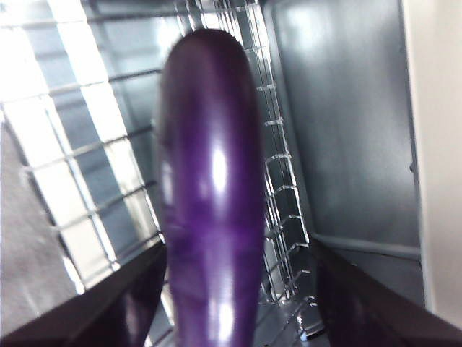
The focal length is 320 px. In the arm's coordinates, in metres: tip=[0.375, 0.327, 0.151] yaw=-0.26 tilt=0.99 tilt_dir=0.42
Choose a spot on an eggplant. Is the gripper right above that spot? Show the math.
Eggplant: at (209, 124)
Where the gripper would land: (239, 250)
Offset right in the picture ≈ -0.028 m
Offset up in the picture ≈ 0.040 m
Picture right, in the arm's axes = (cos(yaw), sin(yaw)) = (cos(-0.26), sin(-0.26)) = (0.966, -0.257)
Picture up, in the arm's axes = (-sin(yaw), cos(yaw)) = (0.257, 0.966)
Move = offset right × picture right + offset up × picture up = -0.028 × (0.966, -0.257) + 0.040 × (0.257, 0.966) = (-0.017, 0.046) m
Goal = tip + move = (0.375, 0.327) + (-0.017, 0.046) = (0.358, 0.373) m
Distance to move = √((-0.017)² + 0.046²) = 0.049 m
Lined up (within 0.02 m)? 0.049 ≥ 0.02, so no
